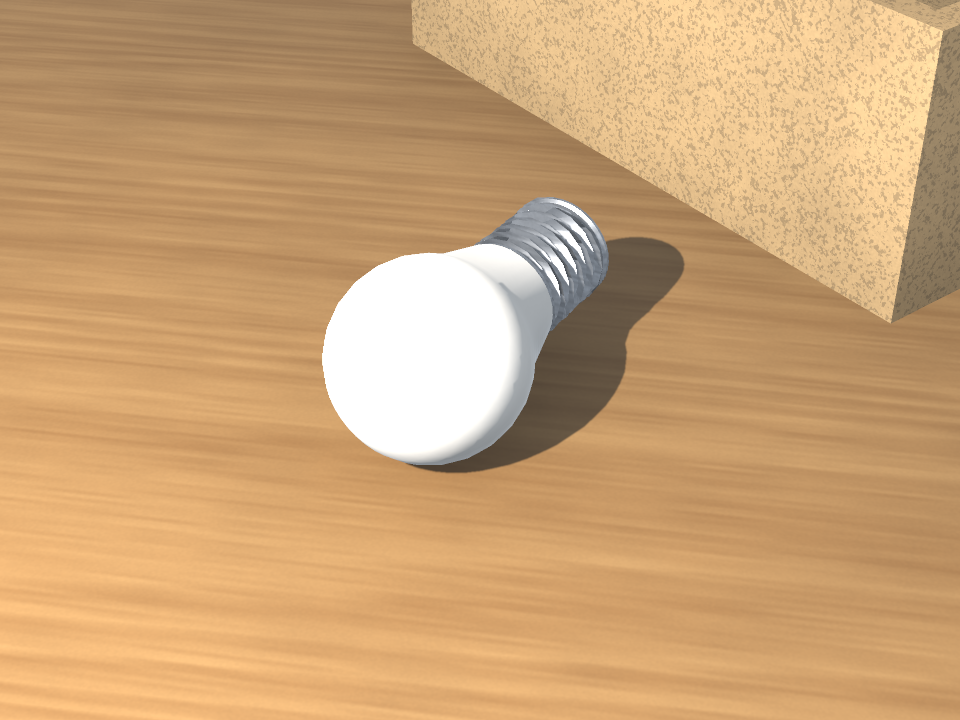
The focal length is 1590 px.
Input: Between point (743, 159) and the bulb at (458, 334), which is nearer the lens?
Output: bulb at (458, 334)
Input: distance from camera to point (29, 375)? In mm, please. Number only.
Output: 364
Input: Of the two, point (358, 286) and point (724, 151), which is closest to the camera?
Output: point (358, 286)
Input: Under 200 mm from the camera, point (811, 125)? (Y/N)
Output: N
